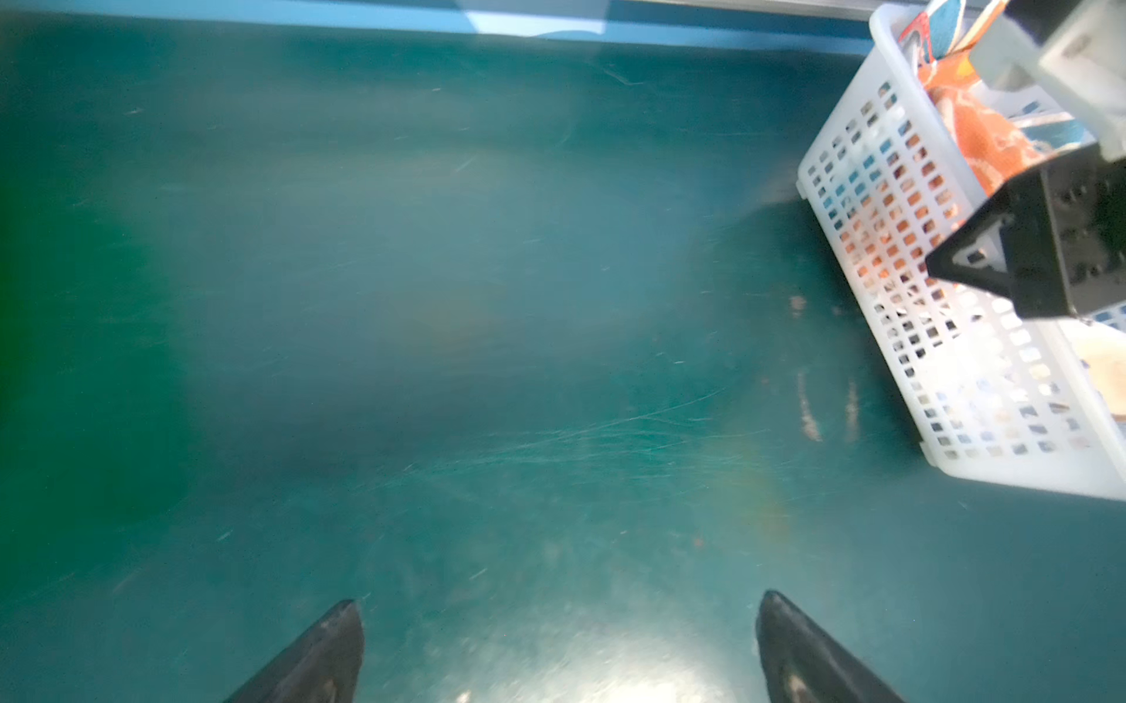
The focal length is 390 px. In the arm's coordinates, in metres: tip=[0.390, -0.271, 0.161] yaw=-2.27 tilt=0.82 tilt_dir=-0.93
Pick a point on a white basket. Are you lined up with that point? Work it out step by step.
White basket: at (1014, 420)
Where the gripper would land if lowered straight down: (492, 548)
Offset right in the picture ≈ 0.319 m
Offset up in the picture ≈ 0.070 m
Picture right, in the arm's axes = (cos(yaw), sin(yaw)) = (cos(-2.27), sin(-2.27)) = (-0.644, -0.765)
Picture up, in the arm's axes = (-sin(yaw), cos(yaw)) = (0.765, -0.644)
Move = offset right × picture right + offset up × picture up = 0.319 × (-0.644, -0.765) + 0.070 × (0.765, -0.644) = (-0.152, -0.289) m
Goal = tip + move = (0.390, -0.271) + (-0.152, -0.289) = (0.238, -0.560) m
Distance to move = √((-0.152)² + (-0.289)²) = 0.327 m
Lined up (within 0.02 m)? 0.327 ≥ 0.02, so no
